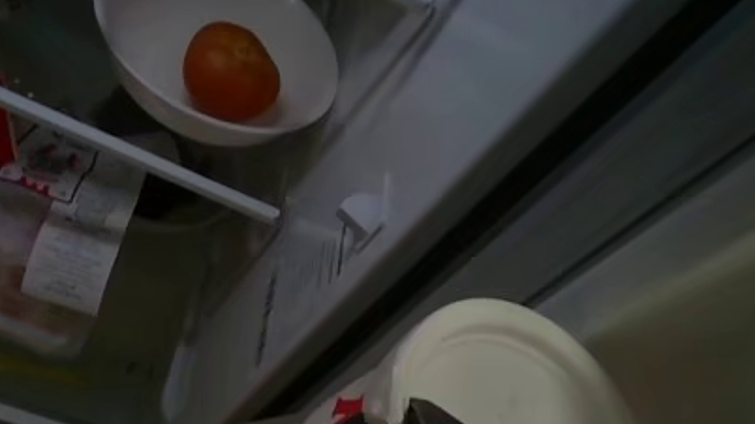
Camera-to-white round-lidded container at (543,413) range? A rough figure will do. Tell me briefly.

Estimated at 6 in.

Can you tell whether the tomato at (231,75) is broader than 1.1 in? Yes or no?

yes

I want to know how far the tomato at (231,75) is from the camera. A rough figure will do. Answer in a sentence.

The camera is 19 in from the tomato at (231,75).

